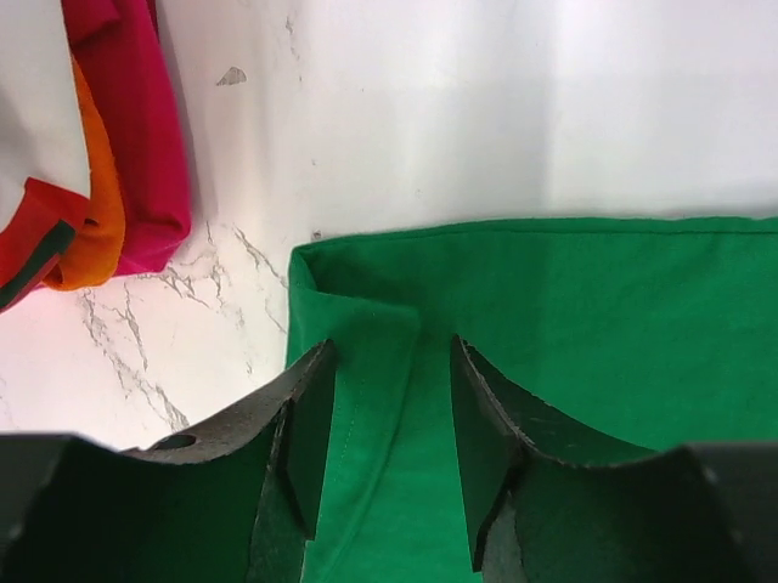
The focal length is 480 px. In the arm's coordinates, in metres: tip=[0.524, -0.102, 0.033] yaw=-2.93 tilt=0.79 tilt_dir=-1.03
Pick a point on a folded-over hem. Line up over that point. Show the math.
Folded-over hem: pixel (365, 351)
Where the gripper would land: (399, 345)
Error right in the picture ≈ -0.012 m
Error up in the picture ≈ -0.003 m
Picture right, in the arm's axes = (cos(yaw), sin(yaw)) = (cos(-2.93), sin(-2.93)) = (-0.978, -0.210)
Picture up, in the arm's axes = (-sin(yaw), cos(yaw)) = (0.210, -0.978)
Move = error right × picture right + error up × picture up = -0.012 × (-0.978, -0.210) + (-0.003) × (0.210, -0.978) = (0.011, 0.005) m
New position = tip + move = (0.524, -0.102) + (0.011, 0.005) = (0.535, -0.097) m
Length of the move = √(0.011² + 0.005²) = 0.012 m
Lined up before the move (within 0.02 m)? 0.012 < 0.02, so yes
